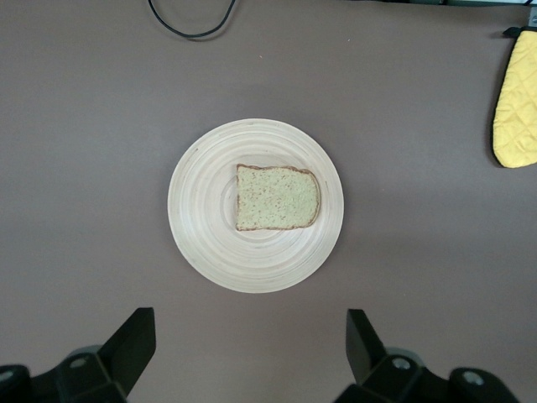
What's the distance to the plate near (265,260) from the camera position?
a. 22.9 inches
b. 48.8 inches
a. 22.9 inches

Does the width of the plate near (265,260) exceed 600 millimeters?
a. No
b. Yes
a. No

